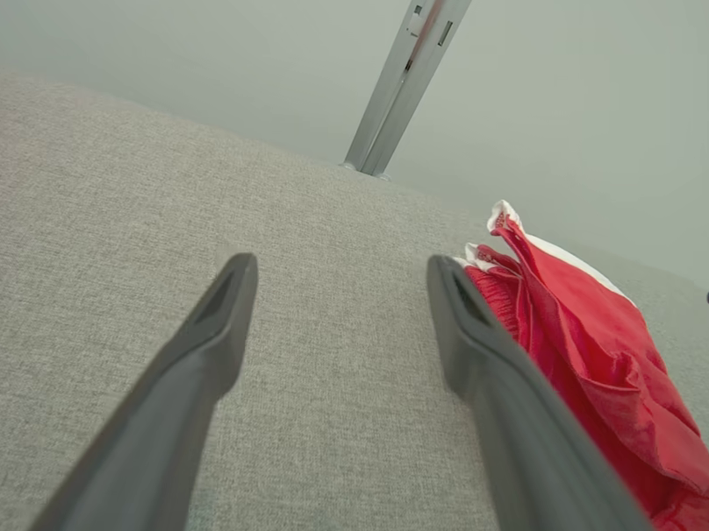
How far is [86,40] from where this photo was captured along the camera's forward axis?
1.891 ft

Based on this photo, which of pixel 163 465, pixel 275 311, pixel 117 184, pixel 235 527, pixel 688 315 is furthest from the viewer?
pixel 688 315

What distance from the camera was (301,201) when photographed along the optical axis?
330 millimetres

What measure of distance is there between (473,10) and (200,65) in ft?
1.332

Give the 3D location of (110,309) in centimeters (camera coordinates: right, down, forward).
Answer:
(-11.5, 2.1, 19.5)

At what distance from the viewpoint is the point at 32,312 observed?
17.9 cm

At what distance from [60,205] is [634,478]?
0.334m

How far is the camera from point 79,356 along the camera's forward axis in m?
0.175

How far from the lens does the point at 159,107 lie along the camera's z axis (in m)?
0.647

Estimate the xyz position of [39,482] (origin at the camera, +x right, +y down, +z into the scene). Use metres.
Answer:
(-0.109, 0.075, 0.141)

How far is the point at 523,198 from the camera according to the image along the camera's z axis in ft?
2.657

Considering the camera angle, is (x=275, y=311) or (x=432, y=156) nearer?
(x=275, y=311)

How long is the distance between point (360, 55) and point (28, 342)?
591mm

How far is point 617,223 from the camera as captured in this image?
86.6 centimetres

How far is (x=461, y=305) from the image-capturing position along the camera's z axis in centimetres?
9.1

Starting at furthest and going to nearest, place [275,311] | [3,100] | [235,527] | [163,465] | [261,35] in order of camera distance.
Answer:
1. [261,35]
2. [3,100]
3. [275,311]
4. [235,527]
5. [163,465]

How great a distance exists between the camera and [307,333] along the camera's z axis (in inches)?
9.10

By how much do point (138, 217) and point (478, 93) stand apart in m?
0.594

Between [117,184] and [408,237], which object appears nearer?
[117,184]

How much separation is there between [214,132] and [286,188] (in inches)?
4.23

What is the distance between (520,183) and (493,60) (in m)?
0.235

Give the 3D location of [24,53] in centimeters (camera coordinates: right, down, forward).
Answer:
(-49.0, -31.6, 57.7)

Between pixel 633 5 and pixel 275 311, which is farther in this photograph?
pixel 633 5
